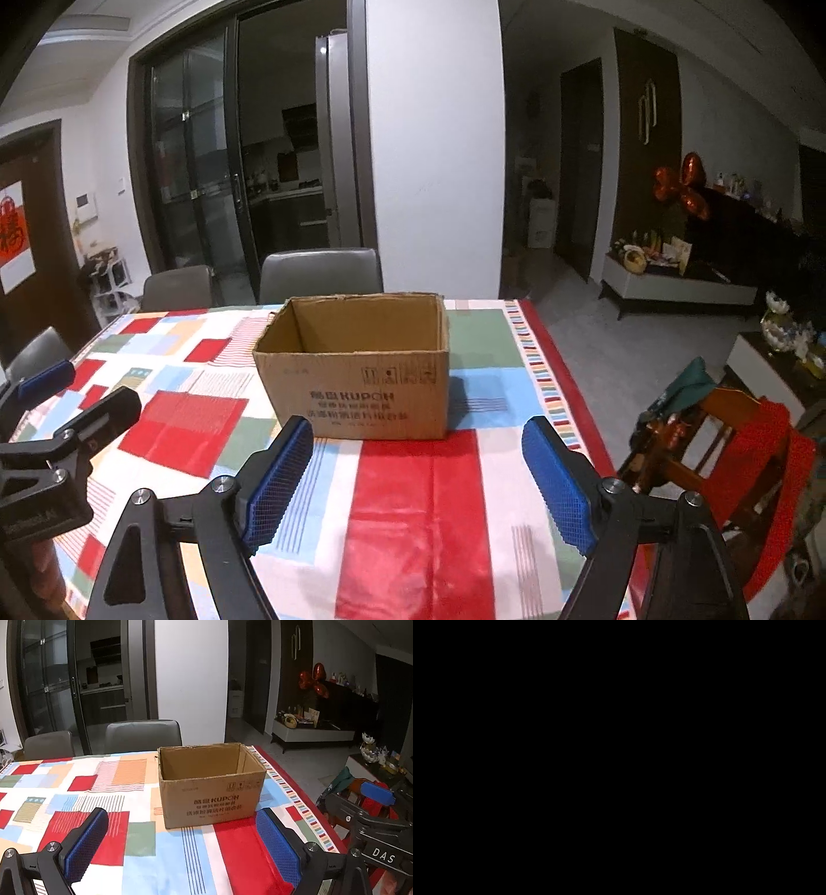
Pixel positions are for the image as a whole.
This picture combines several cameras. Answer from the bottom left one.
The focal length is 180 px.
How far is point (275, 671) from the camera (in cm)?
218.8
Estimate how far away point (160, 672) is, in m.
1.30
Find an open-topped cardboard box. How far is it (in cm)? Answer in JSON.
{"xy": [211, 790], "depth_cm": 36.3}
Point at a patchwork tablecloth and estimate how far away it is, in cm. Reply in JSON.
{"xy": [137, 854], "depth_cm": 34.9}
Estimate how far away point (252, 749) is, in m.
0.78
